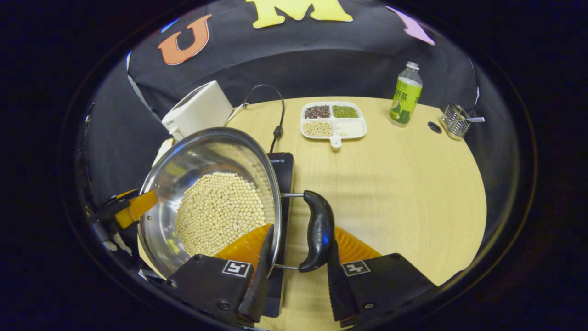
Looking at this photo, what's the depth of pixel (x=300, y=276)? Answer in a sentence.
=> From the viewpoint of this photo, pixel (x=300, y=276) is 0.176 m away.
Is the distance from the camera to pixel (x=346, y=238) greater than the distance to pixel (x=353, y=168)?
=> no
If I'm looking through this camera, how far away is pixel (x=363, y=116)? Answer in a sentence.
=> The camera's distance to pixel (x=363, y=116) comes out to 0.353 m.
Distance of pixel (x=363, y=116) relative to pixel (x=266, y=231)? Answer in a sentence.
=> From pixel (x=266, y=231) to pixel (x=363, y=116) it is 0.388 m.
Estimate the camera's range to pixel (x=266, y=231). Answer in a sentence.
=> Pixel (x=266, y=231) lies at roughly 0.125 m from the camera.
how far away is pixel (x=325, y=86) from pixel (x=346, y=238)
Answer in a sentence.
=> As the crow flies, pixel (x=346, y=238) to pixel (x=325, y=86) is 0.574 m.
